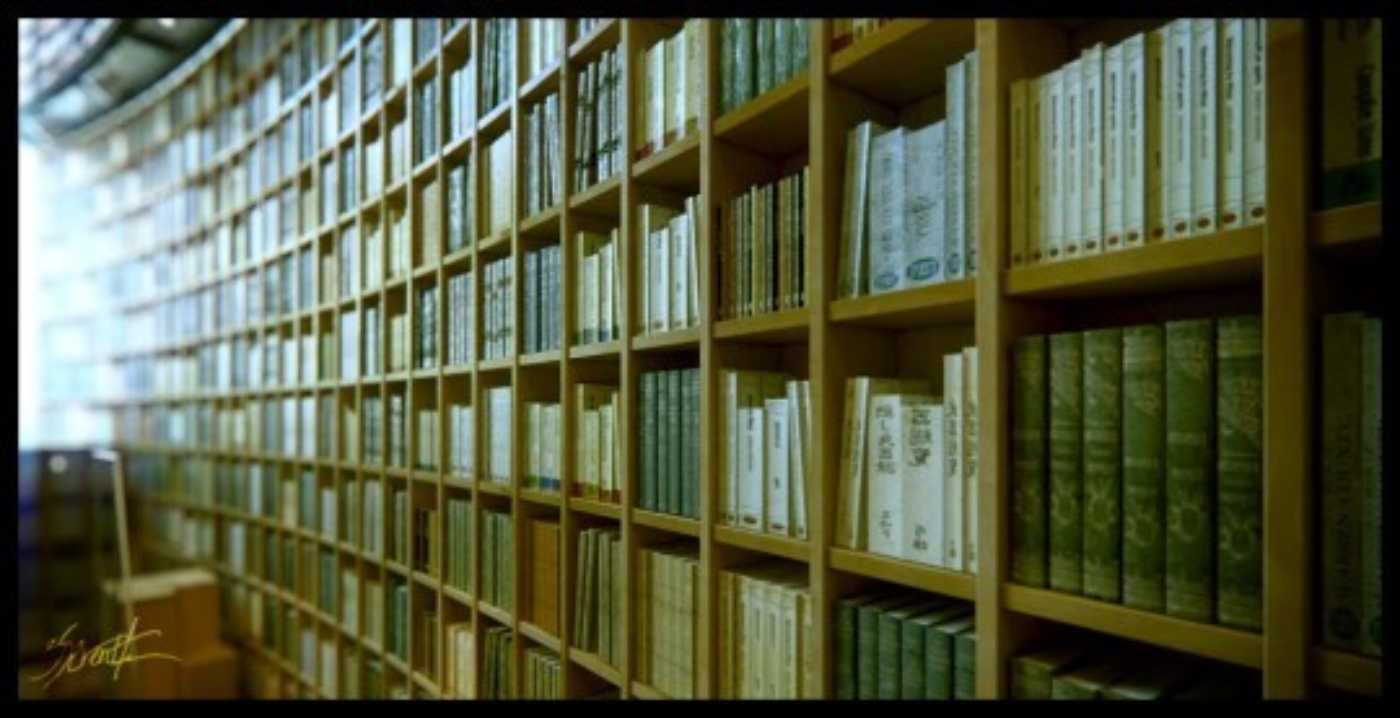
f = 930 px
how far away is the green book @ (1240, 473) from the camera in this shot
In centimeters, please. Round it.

68 centimeters from the camera.

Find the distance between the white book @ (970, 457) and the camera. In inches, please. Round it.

I'd estimate 33 inches.

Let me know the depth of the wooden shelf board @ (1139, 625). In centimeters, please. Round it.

The wooden shelf board @ (1139, 625) sits about 72 centimeters away.

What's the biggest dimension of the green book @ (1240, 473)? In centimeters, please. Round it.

23 centimeters.

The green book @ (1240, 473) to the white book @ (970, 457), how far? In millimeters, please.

~215 millimeters

